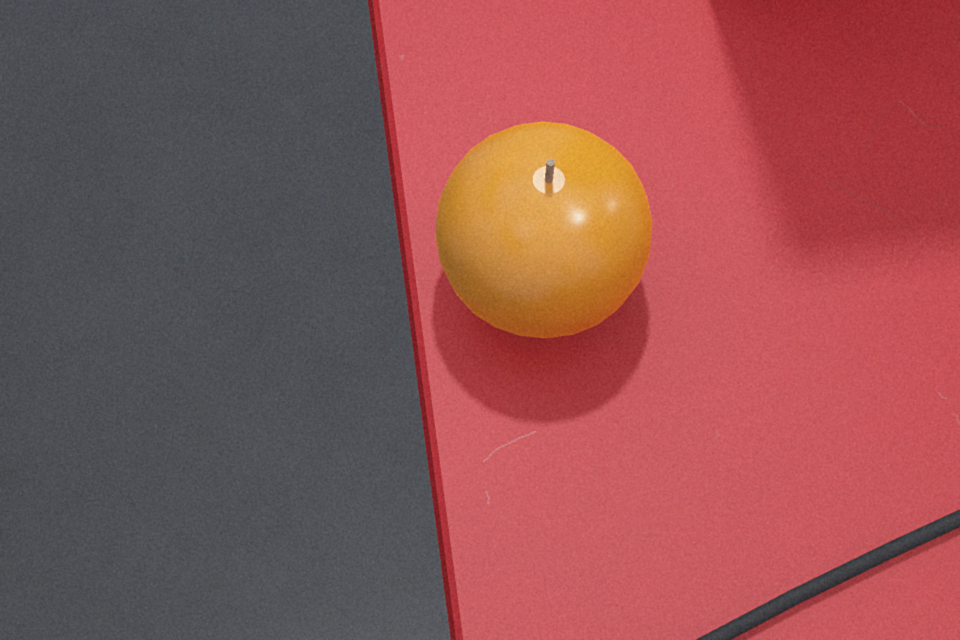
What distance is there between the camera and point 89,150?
1.75 m

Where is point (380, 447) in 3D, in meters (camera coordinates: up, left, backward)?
(-0.079, 0.062, -1.654)

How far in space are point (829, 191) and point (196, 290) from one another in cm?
89.7

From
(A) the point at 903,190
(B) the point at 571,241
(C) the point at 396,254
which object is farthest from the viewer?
(C) the point at 396,254

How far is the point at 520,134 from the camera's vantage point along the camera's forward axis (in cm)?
79.5

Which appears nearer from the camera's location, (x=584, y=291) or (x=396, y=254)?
(x=584, y=291)

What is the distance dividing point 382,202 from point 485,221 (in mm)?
955

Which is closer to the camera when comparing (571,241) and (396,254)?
(571,241)

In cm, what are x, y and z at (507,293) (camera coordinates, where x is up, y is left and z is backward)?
(0.8, -0.8, -78.5)

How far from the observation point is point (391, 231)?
172.4 cm

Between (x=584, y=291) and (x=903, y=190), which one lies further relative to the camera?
(x=903, y=190)

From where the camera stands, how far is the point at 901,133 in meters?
0.86

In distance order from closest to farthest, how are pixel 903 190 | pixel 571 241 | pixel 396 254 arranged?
1. pixel 571 241
2. pixel 903 190
3. pixel 396 254

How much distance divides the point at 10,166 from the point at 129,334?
148 mm

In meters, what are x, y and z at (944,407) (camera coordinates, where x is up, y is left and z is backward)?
(-0.027, -0.142, -0.819)

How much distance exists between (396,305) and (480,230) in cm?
91.8

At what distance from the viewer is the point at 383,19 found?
2.881 ft

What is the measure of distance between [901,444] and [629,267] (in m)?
0.10

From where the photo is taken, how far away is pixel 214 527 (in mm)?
1627

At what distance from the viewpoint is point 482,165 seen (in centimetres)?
79.0

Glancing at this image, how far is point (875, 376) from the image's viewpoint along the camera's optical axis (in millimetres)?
823

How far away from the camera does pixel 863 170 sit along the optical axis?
0.86m

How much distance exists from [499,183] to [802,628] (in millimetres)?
158
